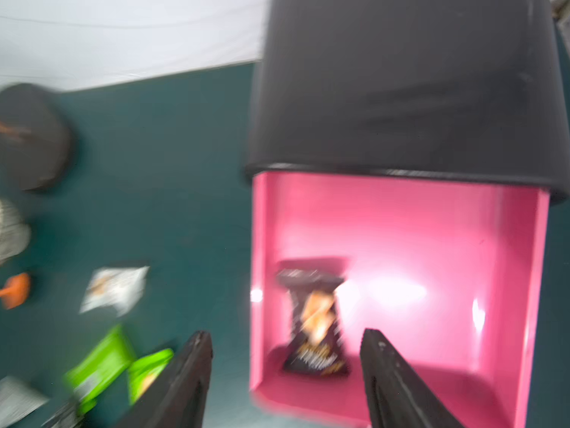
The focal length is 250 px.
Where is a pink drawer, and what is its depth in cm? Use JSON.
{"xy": [435, 247], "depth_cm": 19.1}
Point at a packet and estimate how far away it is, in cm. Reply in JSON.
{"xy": [316, 357], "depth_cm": 19.3}
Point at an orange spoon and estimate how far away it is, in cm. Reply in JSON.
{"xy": [14, 293], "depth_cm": 37.5}
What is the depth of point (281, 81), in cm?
17.2
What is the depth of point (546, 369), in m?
0.256
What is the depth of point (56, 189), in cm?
41.5
